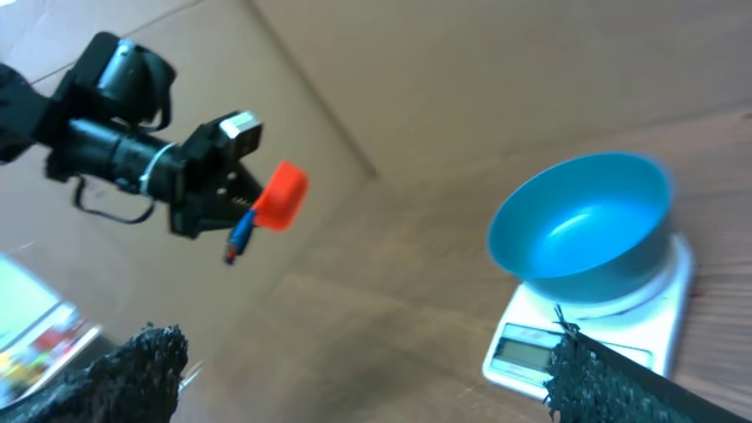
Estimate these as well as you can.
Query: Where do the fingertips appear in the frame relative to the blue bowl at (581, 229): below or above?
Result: In the frame, the fingertips are below the blue bowl at (581, 229).
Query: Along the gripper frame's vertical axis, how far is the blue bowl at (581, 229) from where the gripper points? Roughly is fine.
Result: The up/down move of the end effector in its own frame that lines it up with the blue bowl at (581, 229) is 0.12 m down.
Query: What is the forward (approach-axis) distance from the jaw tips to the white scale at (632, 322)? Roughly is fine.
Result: Looks like 0.19 m.
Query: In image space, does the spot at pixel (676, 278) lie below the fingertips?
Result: No.
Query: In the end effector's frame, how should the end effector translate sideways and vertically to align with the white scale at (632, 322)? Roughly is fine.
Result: The gripper should go 0.22 m to the right and 0.15 m down.
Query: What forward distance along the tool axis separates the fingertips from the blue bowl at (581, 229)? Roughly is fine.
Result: The blue bowl is 0.30 m ahead.
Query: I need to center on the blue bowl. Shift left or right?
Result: Right, as far as I can tell.
